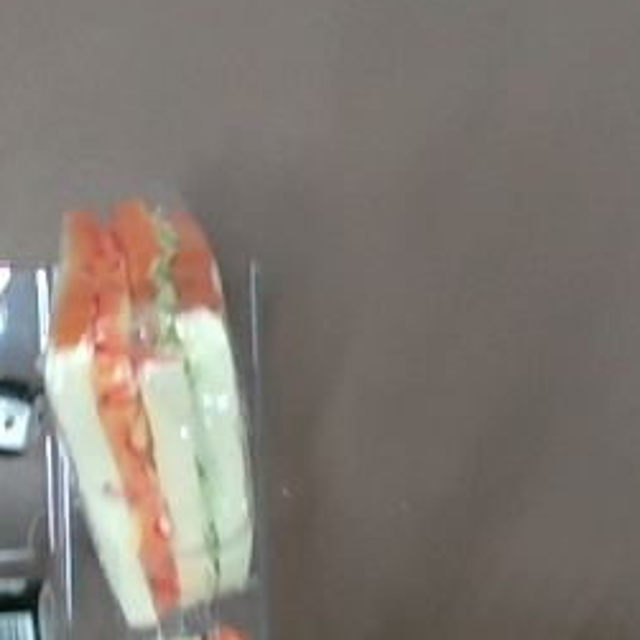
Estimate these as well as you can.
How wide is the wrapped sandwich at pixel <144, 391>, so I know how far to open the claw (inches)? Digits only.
2.0
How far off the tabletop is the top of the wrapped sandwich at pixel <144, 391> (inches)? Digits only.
10.0
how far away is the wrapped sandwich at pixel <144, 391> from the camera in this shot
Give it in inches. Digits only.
10.7
